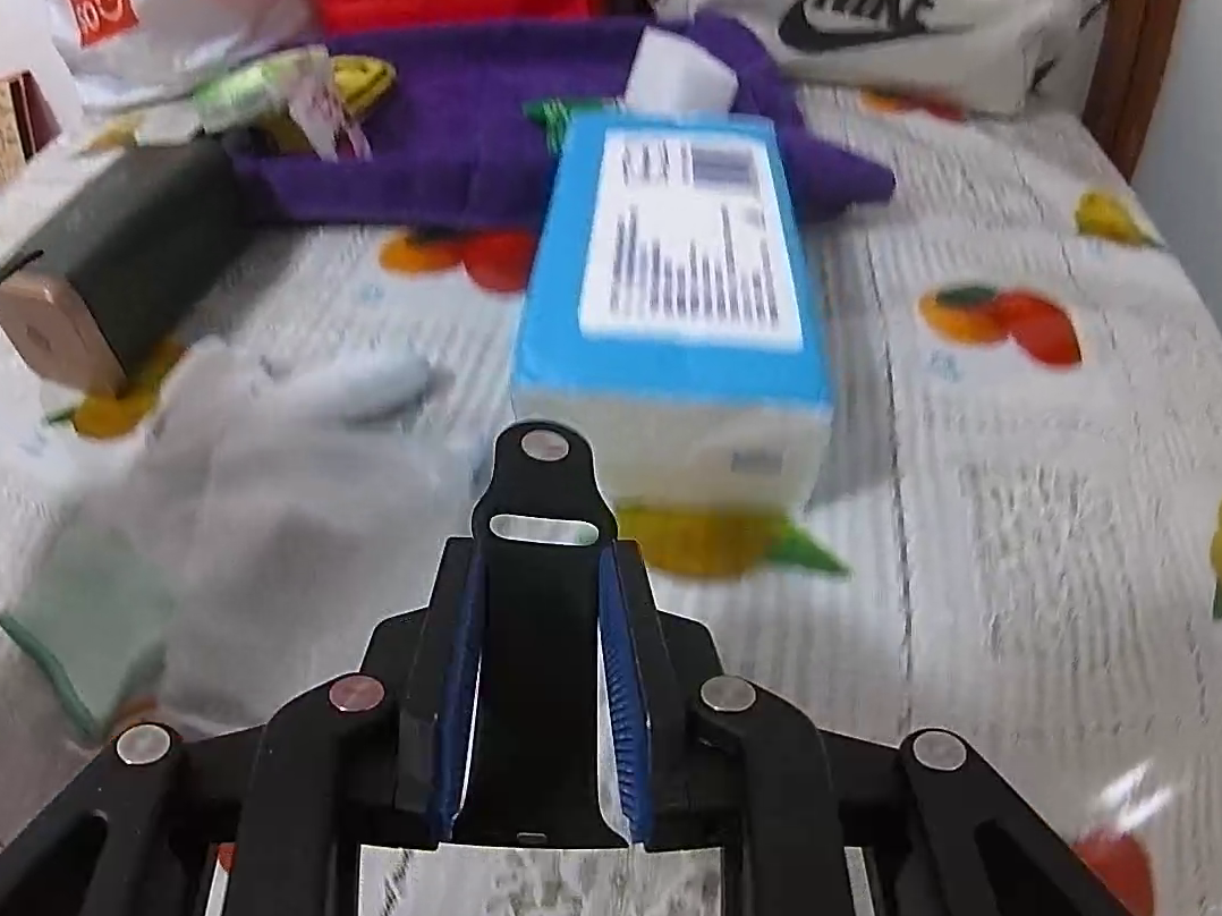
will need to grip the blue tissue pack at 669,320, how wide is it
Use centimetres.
It measures about 8.7 cm.
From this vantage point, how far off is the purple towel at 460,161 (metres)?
Maybe 0.308 m.
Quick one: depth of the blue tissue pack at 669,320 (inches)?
Its depth is about 7.6 in.
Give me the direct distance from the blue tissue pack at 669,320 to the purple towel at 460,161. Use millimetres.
The distance is about 160 mm.
